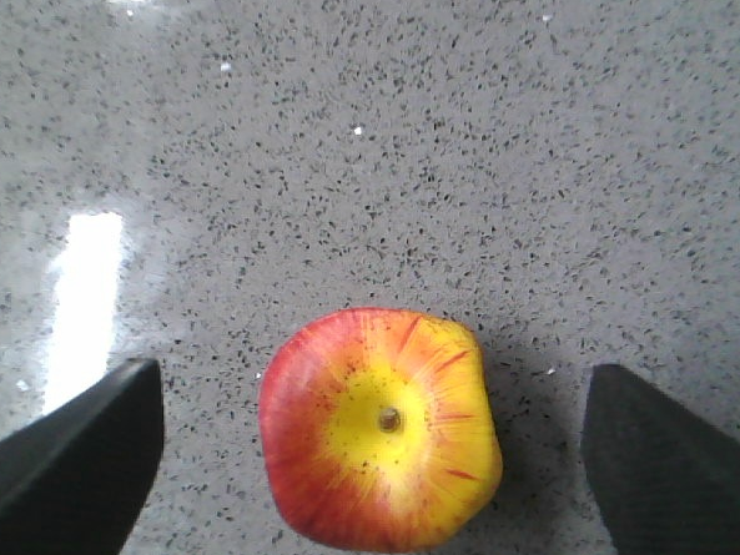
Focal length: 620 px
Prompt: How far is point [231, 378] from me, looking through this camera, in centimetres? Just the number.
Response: 22.6

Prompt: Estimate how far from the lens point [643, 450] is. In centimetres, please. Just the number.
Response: 9.3

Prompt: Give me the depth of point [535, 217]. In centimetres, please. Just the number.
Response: 23.2

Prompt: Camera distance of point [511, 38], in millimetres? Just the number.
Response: 250

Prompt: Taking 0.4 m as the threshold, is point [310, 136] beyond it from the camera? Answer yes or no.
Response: no

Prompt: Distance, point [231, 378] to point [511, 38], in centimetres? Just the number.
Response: 17.5

